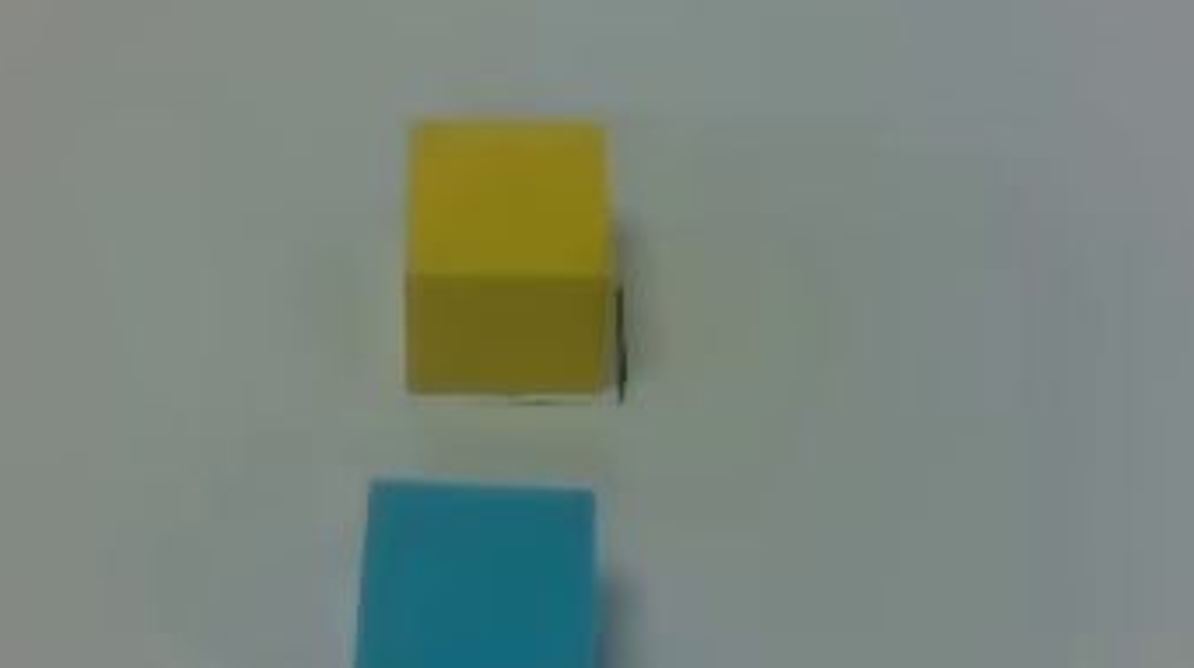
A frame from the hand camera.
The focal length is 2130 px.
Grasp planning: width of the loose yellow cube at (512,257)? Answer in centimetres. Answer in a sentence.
A gripper closing on the loose yellow cube at (512,257) needs an opening of about 3.3 cm.
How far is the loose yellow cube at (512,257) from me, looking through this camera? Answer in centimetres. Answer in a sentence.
From where the picture was taken, the loose yellow cube at (512,257) is about 34.0 cm away.
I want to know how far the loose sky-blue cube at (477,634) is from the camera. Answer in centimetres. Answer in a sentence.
The camera is separated from the loose sky-blue cube at (477,634) by 29.9 cm.
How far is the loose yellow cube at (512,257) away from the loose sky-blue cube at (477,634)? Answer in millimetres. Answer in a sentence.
The actual distance between the loose yellow cube at (512,257) and the loose sky-blue cube at (477,634) is close to 69 mm.
